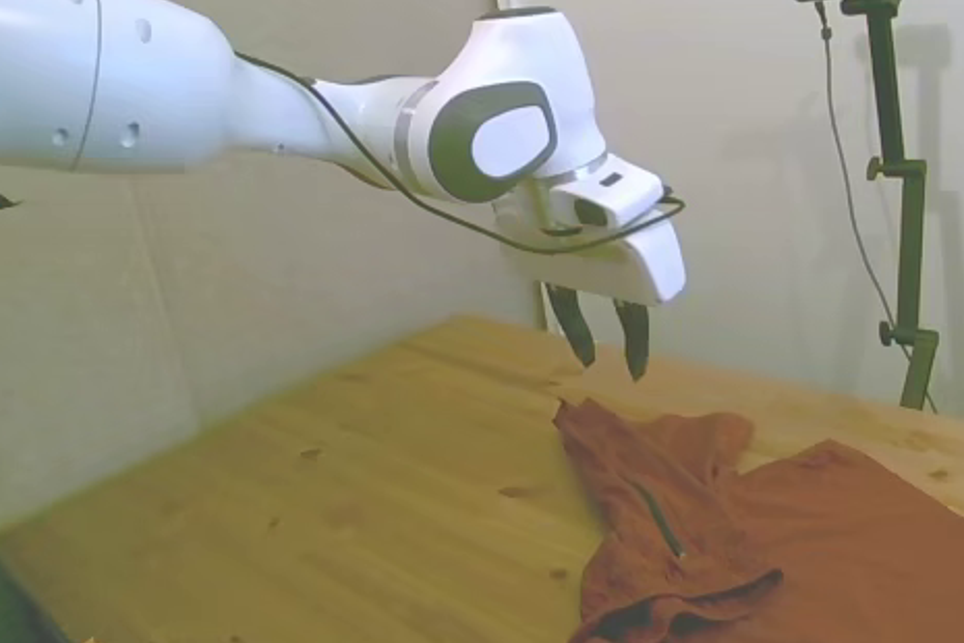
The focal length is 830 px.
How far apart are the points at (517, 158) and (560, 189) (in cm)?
6.9
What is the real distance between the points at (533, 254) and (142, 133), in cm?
37.3
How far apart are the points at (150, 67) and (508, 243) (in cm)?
38.7
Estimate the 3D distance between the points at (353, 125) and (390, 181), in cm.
5.3
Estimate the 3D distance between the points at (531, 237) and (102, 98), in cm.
39.0
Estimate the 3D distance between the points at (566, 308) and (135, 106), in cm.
42.6
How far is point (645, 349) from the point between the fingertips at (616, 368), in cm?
5.0
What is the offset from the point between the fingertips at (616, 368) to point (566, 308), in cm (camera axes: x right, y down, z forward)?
-4.7, -5.8, -1.1
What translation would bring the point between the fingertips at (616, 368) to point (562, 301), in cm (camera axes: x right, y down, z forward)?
-5.1, -6.4, -1.1
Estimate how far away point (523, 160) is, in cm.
60.7
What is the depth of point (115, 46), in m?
0.424
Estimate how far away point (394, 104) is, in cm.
61.8
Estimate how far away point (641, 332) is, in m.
0.734
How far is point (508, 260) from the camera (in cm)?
78.7
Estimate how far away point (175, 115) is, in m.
0.452
